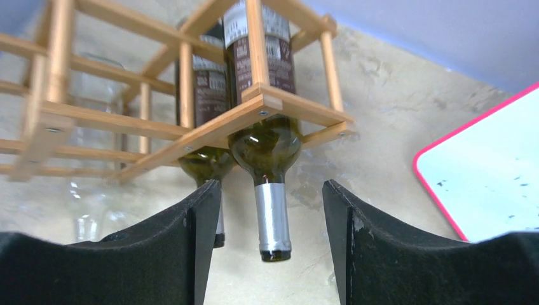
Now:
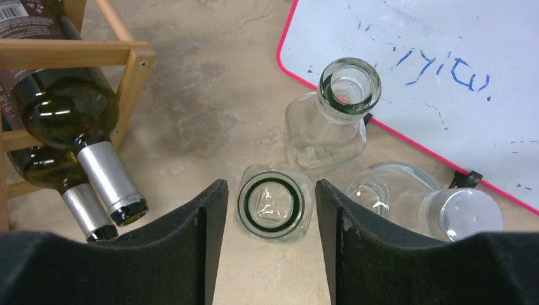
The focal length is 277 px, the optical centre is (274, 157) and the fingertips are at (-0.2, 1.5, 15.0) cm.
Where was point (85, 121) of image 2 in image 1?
[275, 158]
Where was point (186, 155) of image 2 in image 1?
[294, 195]
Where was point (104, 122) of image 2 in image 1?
[285, 165]
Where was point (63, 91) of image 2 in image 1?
[277, 129]
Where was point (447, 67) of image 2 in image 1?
out of view
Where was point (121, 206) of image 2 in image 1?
[277, 248]
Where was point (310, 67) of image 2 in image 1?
[443, 181]
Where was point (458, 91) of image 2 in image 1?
out of view
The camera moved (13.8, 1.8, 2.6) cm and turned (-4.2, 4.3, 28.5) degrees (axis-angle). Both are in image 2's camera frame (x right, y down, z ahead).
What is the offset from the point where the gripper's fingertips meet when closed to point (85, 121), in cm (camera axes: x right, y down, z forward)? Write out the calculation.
In image 1: (275, 158)
Lens distortion: small
Without the rotation = (275, 158) rotated by (4.2, -4.3, -28.5) degrees = (250, 143)
Parallax in x = 250 − 85 = 165 px
Pixels from centre = 250 − 274 = -24 px
Depth = (focal length × move right − pixels from centre × move ahead) ÷ parallax = (277 × 13.8 − (-24) × 2.6) ÷ 165 = (3822.6 − (-62.4)) ÷ 165 = 3885 ÷ 165 = 23.5 cm
Right of the camera ≈ -16.3 cm
Down from the camera ≈ -3.1 cm
Offset = (right, down, depth) − fingertips = (-16.3, -3.1, 23.5) − (-0.2, 1.5, 15.0) = (-16.1, -4.6, 8.5) cm
Between the fingers? no
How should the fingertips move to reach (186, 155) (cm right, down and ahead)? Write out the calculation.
In image 1: (294, 195)
Lens distortion: small
Without the rotation = (294, 195) rotated by (4.2, -4.3, -28.5) degrees = (285, 166)
Parallax in x = 285 − 186 = 99 px
Pixels from centre = 285 − 274 = 11 px
Depth = (focal length × move right − pixels from centre × move ahead) ÷ parallax = (277 × 13.8 − 11 × 2.6) ÷ 99 = (3822.6 − 28.6) ÷ 99 = 3794 ÷ 99 = 38.3 cm
Right of the camera = (x − centre x) × depth ÷ focal length = (186 − 274) × 38.3 ÷ 277 = -12.2 cm
Down from the camera = (y − centre y) × depth ÷ focal length = (155 − 157) × 38.3 ÷ 277 = -0.3 cm
Offset = (right, down, depth) − fingertips = (-12.2, -0.3, 38.3) − (-0.2, 1.5, 15.0) = (-12.0, -1.8, 23.3) cm
Between the fingers? no
